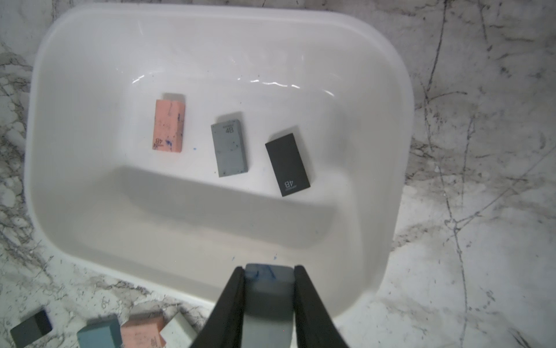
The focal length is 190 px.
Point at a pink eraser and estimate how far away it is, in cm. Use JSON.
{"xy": [168, 126], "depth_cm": 17.7}
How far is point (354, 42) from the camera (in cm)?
10.6
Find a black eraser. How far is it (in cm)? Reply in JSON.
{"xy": [287, 164], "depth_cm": 16.0}
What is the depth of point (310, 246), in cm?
16.9
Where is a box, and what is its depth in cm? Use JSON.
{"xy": [211, 17], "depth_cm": 11.7}
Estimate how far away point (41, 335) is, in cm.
22.1
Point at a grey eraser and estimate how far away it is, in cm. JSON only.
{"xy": [230, 148], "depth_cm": 16.8}
